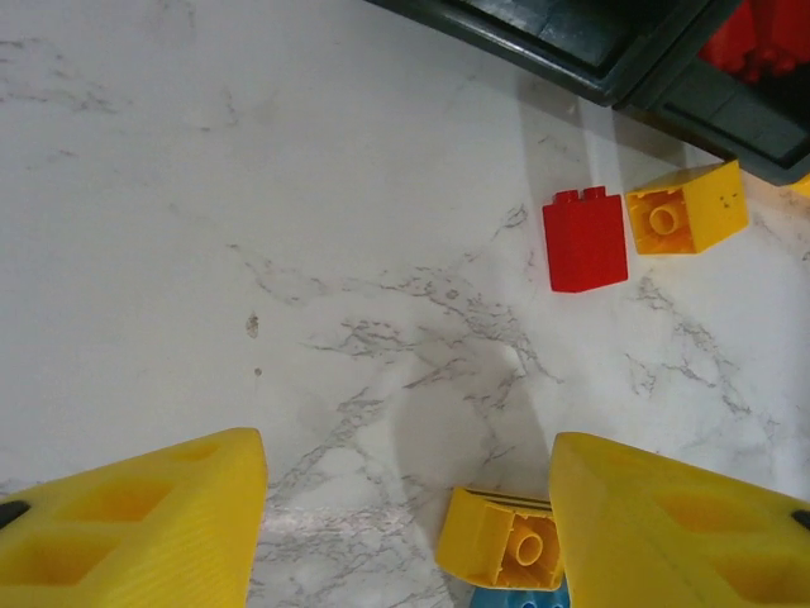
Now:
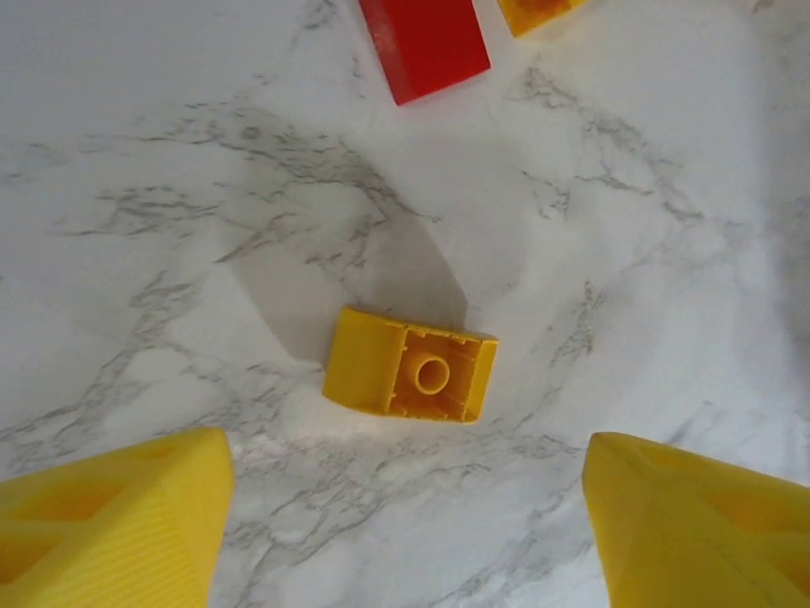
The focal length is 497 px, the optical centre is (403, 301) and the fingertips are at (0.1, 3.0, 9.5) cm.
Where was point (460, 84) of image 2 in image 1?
[605, 286]
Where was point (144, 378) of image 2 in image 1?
[329, 470]
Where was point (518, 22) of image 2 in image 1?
[645, 245]
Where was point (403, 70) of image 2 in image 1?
[564, 267]
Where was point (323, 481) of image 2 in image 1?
[430, 589]
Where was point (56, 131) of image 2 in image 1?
[330, 271]
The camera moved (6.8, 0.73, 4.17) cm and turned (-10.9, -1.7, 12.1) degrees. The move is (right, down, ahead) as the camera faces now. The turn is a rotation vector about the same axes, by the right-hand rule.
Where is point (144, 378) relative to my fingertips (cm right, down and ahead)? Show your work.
Same point in image 1: (329, 470)
Lens distortion: small
Without the rotation = (329, 470) rotated by (10.9, 1.7, -12.1) degrees = (373, 380)
Shift in x = 373 − 144 = 229 px
Pixels from centre = 373 − 403 = -30 px
Depth = (focal length × move right − pixels from centre × move ahead) / shift = (497 × 6.8 − (-30) × 4.17) / 229 = (3379.6 − (-125.1)) / 229 = 3504.7 / 229 = 15.3 cm
Right of the camera = (x − centre x) × depth / focal length = (144 − 403) × 15.3 / 497 = -8.0 cm
Down from the camera = (y − centre y) × depth / focal length = (378 − 301) × 15.3 / 497 = 2.4 cm
Offset = (right, down, depth) − fingertips = (-8.0, 2.4, 15.3) − (0.1, 3.0, 9.5) = (-8.1, -0.6, 5.8) cm
Between the fingers? no
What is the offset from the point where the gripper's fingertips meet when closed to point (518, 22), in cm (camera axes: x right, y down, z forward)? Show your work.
Same point in image 1: (645, 245)
Lens distortion: small
Without the rotation = (645, 245) rotated by (10.9, 1.7, -12.1) degrees = (648, 89)
Shift in x = 648 − 518 = 130 px
Pixels from centre = 648 − 403 = 245 px
Depth = (focal length × move right − pixels from centre × move ahead) / shift = (497 × 6.8 − 245 × 4.17) / 130 = (3379.6 − 1021.65) / 130 = 2357.95 / 130 = 18.1 cm
Right of the camera ≈ 4.3 cm
Down from the camera ≈ -10.3 cm
Offset = (right, down, depth) − fingertips = (4.3, -10.3, 18.1) − (0.1, 3.0, 9.5) = (4.2, -13.3, 8.6) cm
Between the fingers? no
